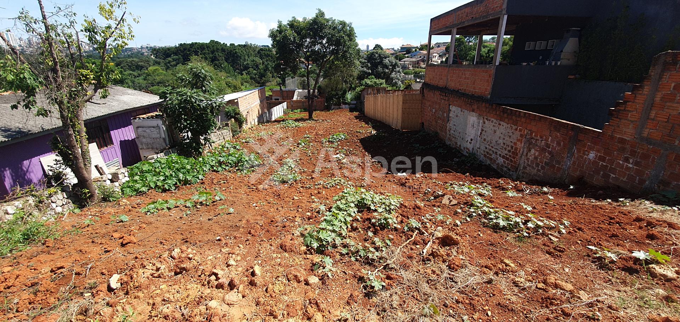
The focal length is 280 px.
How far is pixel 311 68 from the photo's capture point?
108 feet

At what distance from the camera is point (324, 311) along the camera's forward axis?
296 cm

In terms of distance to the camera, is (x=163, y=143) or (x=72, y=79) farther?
(x=163, y=143)

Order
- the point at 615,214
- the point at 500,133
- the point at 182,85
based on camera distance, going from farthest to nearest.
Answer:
the point at 182,85 → the point at 500,133 → the point at 615,214

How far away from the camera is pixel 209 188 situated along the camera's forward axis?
761 centimetres

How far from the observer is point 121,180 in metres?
8.22

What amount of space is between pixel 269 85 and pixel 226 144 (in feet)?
177

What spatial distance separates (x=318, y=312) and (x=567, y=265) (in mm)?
3081

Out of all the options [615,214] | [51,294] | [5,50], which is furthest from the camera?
[5,50]

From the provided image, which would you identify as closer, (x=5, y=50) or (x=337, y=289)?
(x=337, y=289)

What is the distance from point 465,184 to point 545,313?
4.25 metres

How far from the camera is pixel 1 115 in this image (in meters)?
8.51

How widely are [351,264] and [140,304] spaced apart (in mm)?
2382

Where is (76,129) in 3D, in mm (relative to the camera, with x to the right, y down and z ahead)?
(-6437, -762, 6734)

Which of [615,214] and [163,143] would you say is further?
[163,143]

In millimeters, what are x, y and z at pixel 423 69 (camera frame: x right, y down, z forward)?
(17694, -19309, 58438)

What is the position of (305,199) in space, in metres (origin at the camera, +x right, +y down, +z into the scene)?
(-0.79, 0.87, 6.27)

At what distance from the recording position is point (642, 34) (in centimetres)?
707

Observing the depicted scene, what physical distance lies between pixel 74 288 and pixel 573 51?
12.3 metres

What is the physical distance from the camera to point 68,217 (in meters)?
5.71

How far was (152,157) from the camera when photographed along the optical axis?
9.97 metres

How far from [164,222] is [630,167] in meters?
8.56

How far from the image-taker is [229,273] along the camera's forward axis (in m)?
3.37
